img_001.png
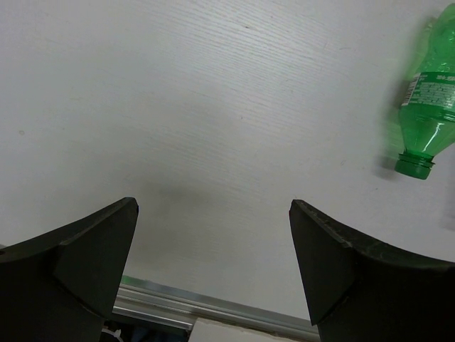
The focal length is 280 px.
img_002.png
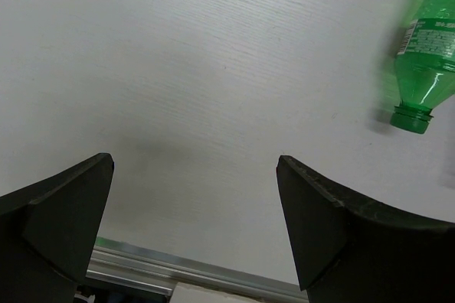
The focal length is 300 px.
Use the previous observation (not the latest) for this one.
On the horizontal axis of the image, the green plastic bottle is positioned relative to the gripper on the right.
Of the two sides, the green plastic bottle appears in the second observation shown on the right.
